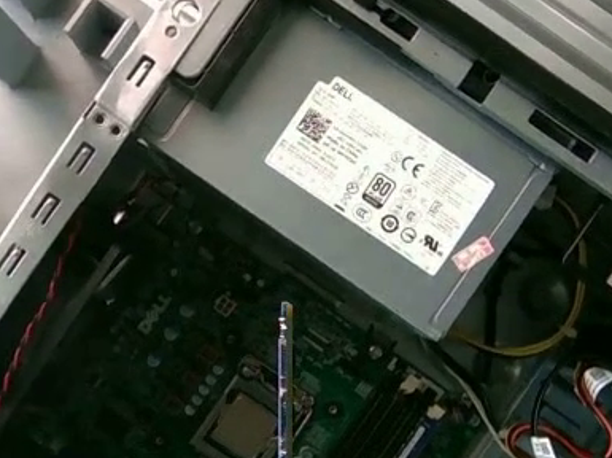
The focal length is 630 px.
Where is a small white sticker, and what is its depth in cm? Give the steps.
Position in the image: (406, 190)
Endpoints: (294, 114), (464, 229)
Span in pixels = sqrt((464 - 294)**2 + (229 - 114)**2) = 205 px
Actual span ~ 7.7 cm
Depth = focal length * actual span / span in pixels = 630 * 7.7 / 205 = 23.7 cm
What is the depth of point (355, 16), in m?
0.227
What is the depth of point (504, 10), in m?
0.389
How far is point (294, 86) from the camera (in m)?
0.237
